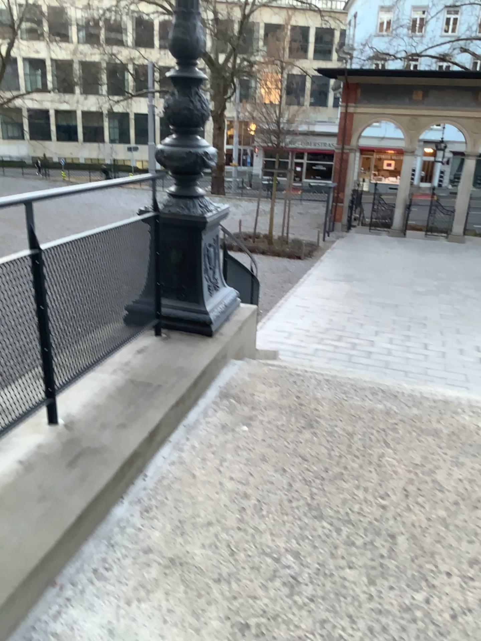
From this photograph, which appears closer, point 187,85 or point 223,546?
point 223,546

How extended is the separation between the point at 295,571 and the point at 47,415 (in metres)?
1.15

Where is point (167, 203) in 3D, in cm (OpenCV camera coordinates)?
(-45, -69, 330)

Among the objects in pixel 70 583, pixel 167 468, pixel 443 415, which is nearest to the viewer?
pixel 70 583

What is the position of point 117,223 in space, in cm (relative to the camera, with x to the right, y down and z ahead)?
(-63, -47, 273)

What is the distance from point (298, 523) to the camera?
82.4 inches

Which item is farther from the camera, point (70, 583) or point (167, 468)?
point (167, 468)

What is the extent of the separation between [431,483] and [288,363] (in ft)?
4.60

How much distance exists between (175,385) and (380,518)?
120cm

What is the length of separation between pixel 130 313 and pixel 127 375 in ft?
1.39

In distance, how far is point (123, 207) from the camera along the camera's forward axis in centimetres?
278

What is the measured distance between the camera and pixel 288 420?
2811 mm

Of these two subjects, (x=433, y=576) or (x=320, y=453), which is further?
(x=320, y=453)

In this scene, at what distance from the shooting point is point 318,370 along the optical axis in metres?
3.46

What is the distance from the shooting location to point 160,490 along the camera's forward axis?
2.24 metres

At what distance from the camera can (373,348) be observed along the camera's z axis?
3.97 meters

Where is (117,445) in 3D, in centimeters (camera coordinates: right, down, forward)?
(-52, 57, 226)

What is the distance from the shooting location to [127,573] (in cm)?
182

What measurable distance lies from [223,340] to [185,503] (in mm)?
1366

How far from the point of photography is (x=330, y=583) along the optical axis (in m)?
1.81

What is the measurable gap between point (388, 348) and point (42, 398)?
2.64 meters

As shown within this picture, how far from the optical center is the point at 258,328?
4234mm

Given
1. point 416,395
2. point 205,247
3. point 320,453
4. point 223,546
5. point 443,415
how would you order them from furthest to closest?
point 205,247 → point 416,395 → point 443,415 → point 320,453 → point 223,546
